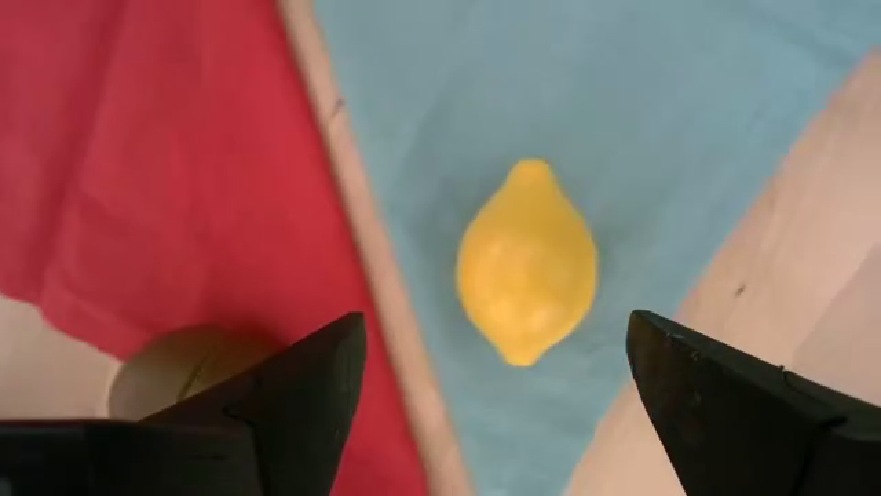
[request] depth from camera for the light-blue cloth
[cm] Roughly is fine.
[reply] 15 centimeters.
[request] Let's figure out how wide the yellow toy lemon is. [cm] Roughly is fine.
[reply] 5 centimeters.
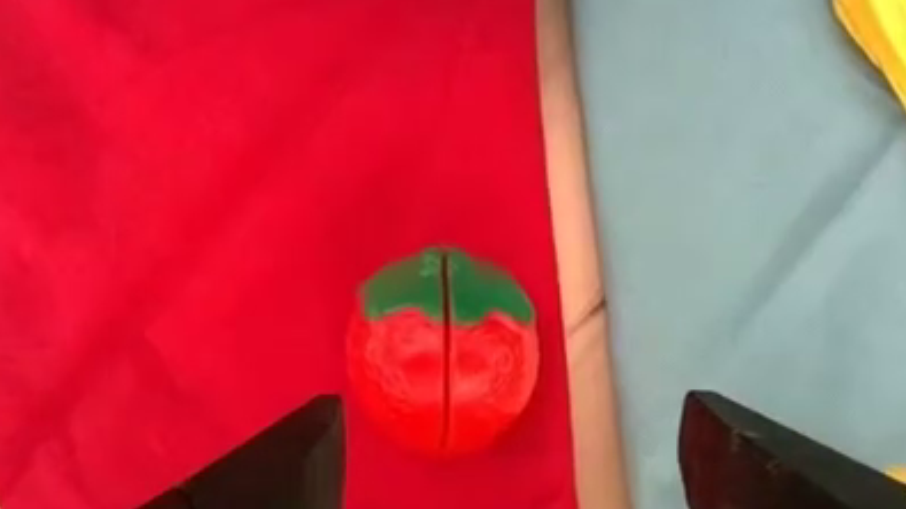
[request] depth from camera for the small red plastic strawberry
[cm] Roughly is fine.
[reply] 15 centimeters.
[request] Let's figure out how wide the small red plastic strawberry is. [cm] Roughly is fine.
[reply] 4 centimeters.
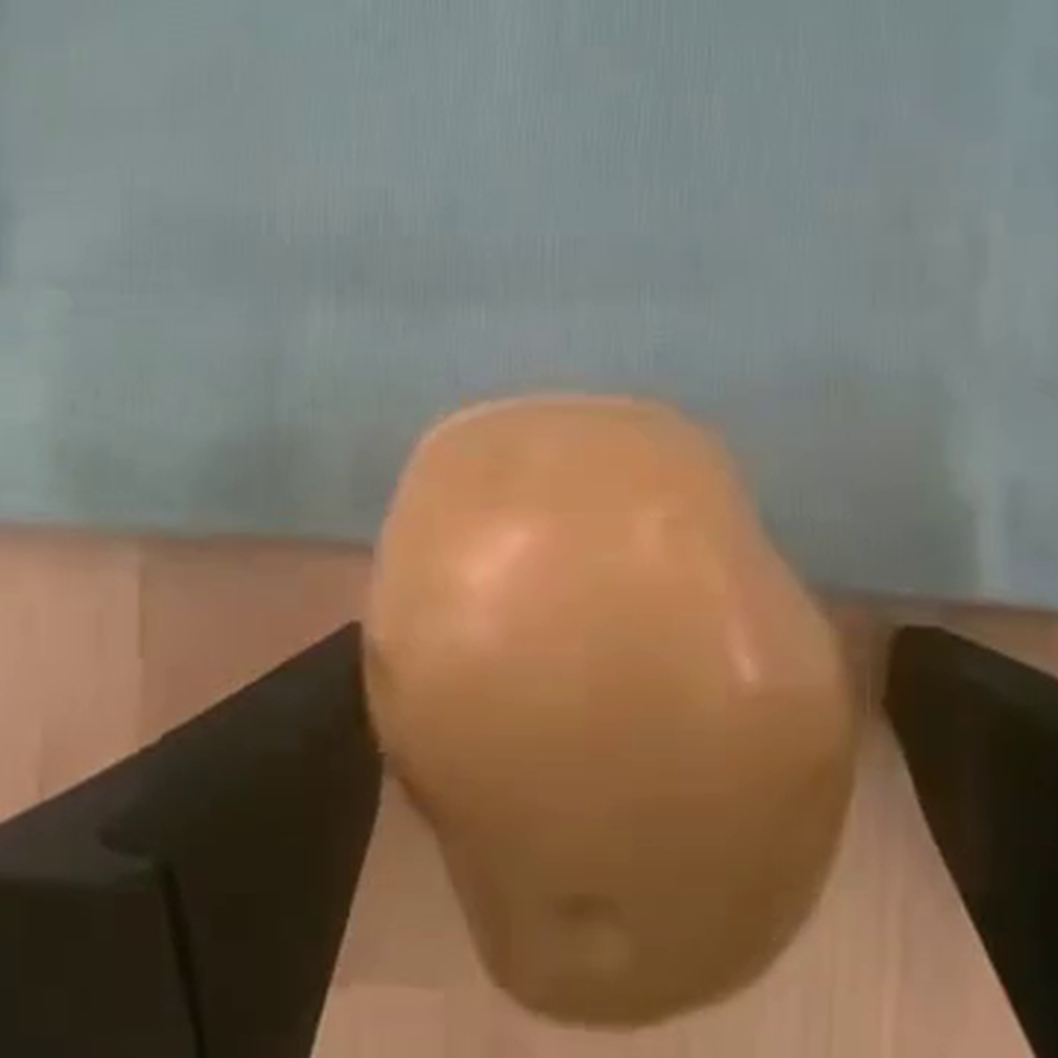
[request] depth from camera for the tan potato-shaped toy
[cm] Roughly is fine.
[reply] 9 centimeters.
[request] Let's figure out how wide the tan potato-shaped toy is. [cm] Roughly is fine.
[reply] 4 centimeters.
